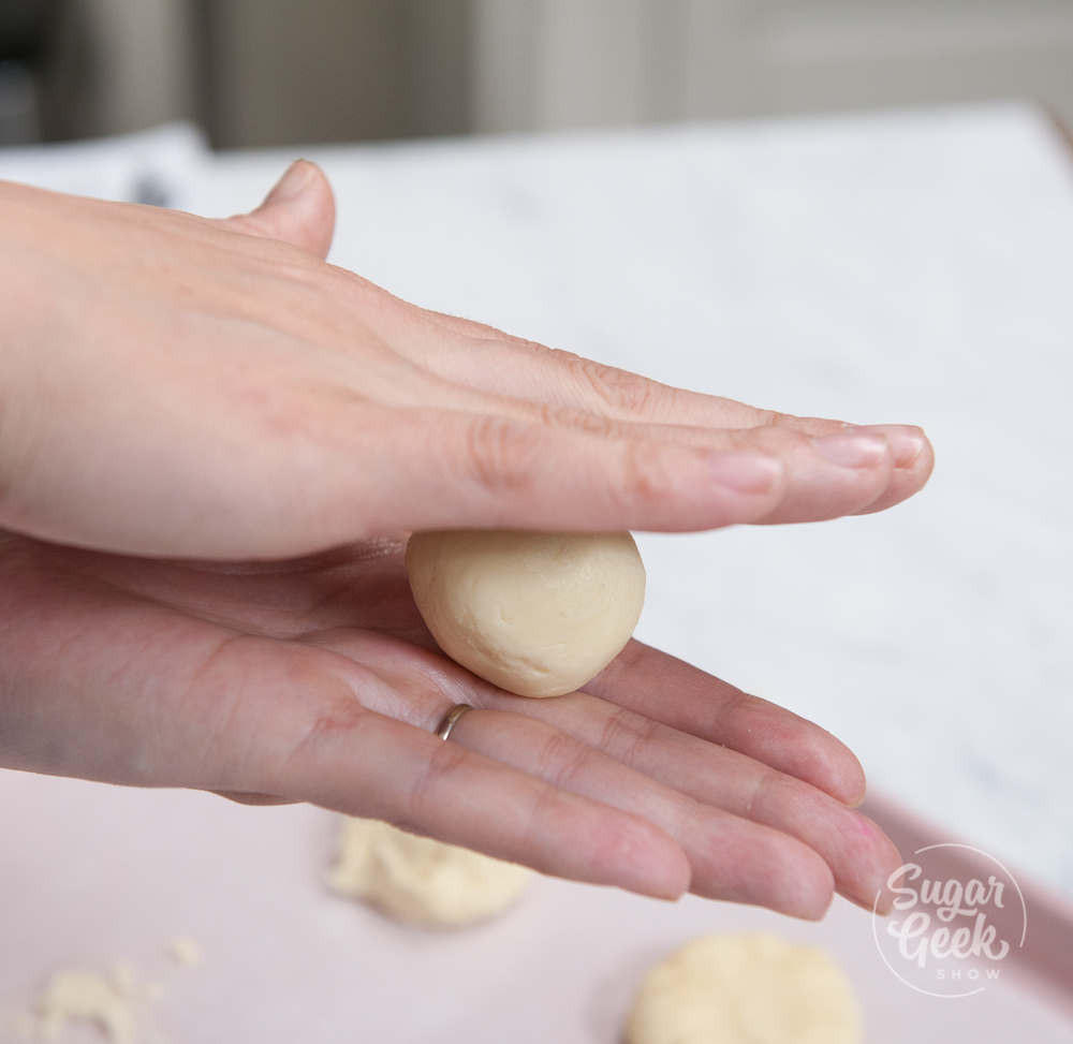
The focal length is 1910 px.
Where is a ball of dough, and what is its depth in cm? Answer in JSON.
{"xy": [528, 602], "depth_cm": 30.1}
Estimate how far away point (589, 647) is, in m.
0.300
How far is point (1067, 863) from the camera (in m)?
0.357
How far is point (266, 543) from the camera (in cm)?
26.2
